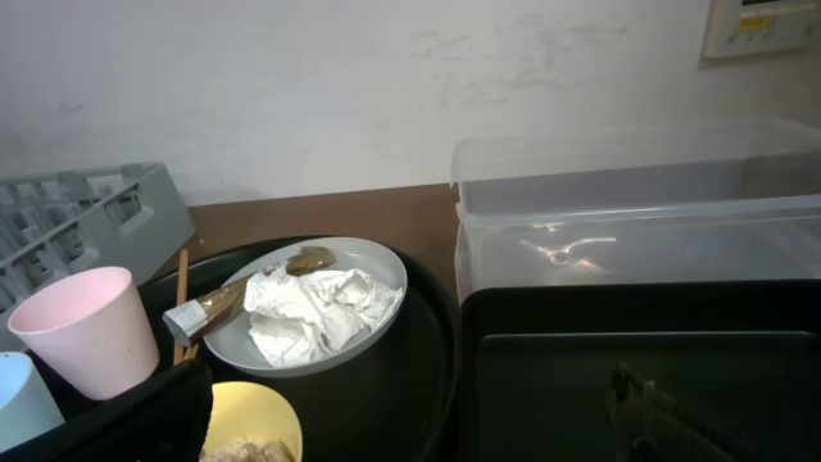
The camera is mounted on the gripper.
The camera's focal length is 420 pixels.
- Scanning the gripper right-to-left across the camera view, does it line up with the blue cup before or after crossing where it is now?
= after
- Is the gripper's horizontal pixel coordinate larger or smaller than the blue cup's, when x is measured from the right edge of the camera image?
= smaller
